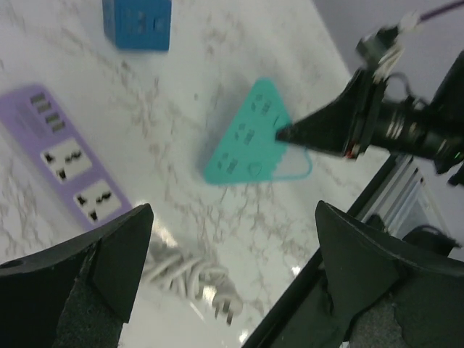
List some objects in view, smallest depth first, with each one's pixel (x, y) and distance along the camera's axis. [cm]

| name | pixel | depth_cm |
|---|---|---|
| blue box | [130, 25] | 29.3 |
| teal triangular object | [249, 151] | 34.9 |

